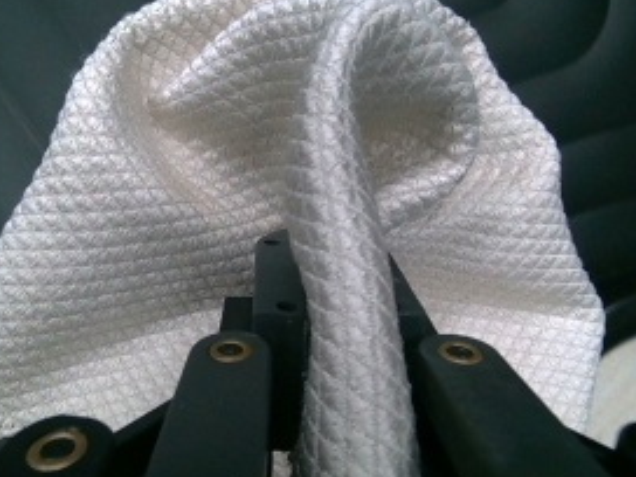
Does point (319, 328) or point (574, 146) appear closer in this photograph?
point (319, 328)

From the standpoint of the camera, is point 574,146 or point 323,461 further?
point 574,146

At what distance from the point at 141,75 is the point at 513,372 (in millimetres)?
119

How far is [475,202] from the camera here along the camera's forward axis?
157 millimetres

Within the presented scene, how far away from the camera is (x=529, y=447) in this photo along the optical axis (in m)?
0.058

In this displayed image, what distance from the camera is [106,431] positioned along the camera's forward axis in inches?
2.35

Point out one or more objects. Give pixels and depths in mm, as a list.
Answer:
- white cloth (270, 164): 138 mm

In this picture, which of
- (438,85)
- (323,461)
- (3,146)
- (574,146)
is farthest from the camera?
(574,146)

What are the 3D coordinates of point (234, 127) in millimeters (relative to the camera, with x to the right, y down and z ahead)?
(-22, -29, 133)

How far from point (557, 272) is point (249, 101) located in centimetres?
10.3

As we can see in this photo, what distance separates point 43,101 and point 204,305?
0.397 ft

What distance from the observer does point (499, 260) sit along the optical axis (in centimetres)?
15.5

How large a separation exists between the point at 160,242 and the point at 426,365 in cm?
8.8

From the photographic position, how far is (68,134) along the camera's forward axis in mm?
123

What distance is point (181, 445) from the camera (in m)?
0.055

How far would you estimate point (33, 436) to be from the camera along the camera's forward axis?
5.8 centimetres

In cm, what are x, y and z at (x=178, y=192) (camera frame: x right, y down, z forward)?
(-3.8, -1.2, 13.7)

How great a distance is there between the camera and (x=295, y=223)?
0.094 m
